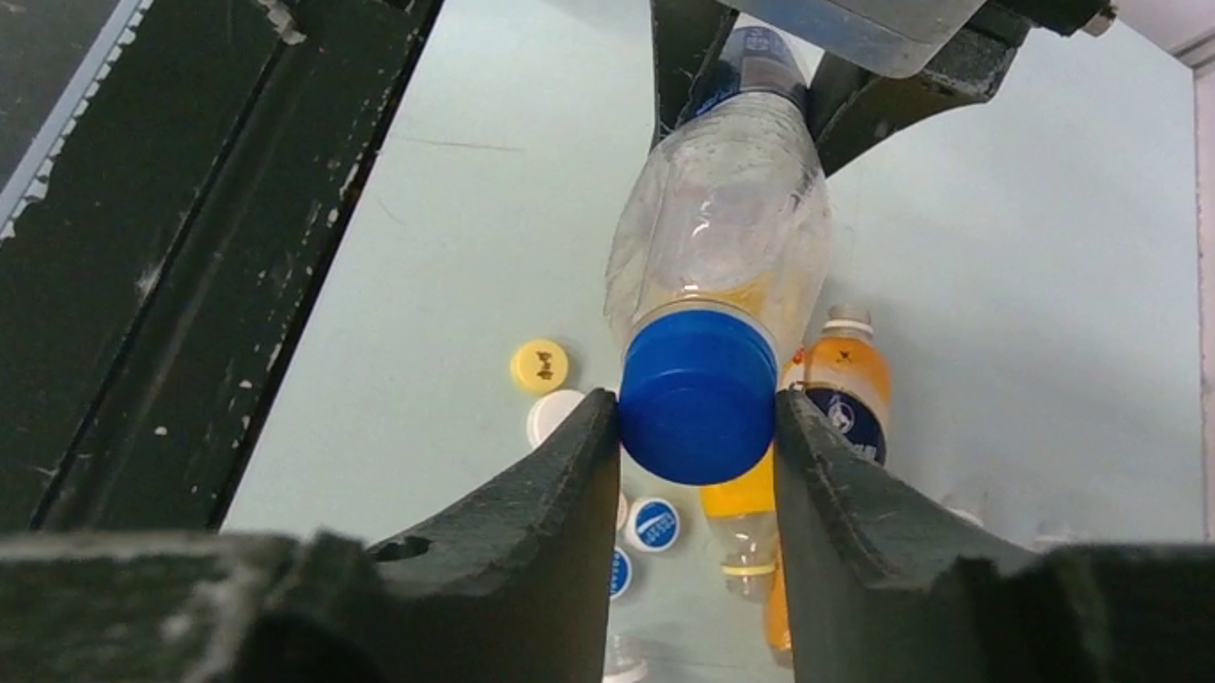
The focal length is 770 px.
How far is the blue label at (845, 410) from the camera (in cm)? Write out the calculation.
Physical span ≈ 5.3 cm
Edge pixels: (823, 387), (886, 454)
Apparent span = √((886 - 823)² + (454 - 387)²) = 92 px
Distance = focal length × physical span / apparent span = 770 × 5.3 / 92 = 44.4 cm
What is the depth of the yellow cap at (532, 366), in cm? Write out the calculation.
Physical span ≈ 3.1 cm
Edge pixels: (511, 366), (568, 366)
Apparent span = 568 - 511 = 57 px
Distance = focal length × physical span / apparent span = 770 × 3.1 / 57 = 41.9 cm
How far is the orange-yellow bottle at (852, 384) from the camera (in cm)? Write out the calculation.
Physical span ≈ 5.0 cm
Edge pixels: (806, 384), (889, 384)
Apparent span = 889 - 806 = 83 px
Distance = focal length × physical span / apparent span = 770 × 5.0 / 83 = 46.4 cm
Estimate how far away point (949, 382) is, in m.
0.557
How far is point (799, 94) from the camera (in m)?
0.222
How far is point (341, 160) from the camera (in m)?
0.405
